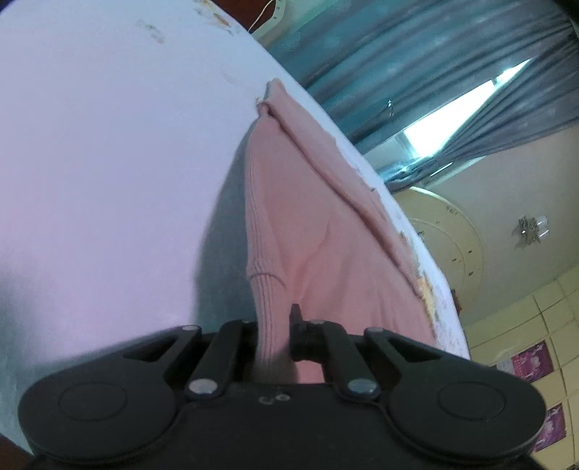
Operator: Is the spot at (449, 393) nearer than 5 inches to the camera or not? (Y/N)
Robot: Y
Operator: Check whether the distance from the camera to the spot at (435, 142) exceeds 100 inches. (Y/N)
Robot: N
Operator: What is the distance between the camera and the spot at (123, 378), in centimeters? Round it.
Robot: 6 centimeters
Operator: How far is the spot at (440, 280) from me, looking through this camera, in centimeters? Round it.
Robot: 91 centimeters
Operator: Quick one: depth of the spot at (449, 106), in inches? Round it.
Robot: 50 inches
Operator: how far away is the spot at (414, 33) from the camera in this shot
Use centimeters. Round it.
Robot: 99 centimeters
